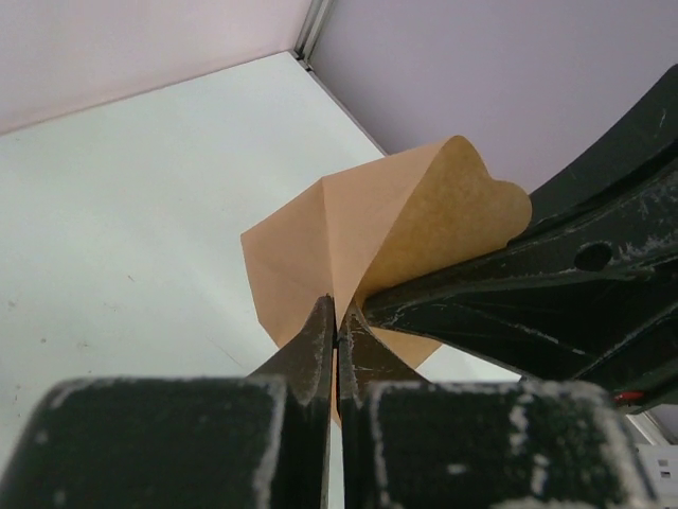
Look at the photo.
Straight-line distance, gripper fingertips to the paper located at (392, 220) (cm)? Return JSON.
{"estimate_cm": 3.9}
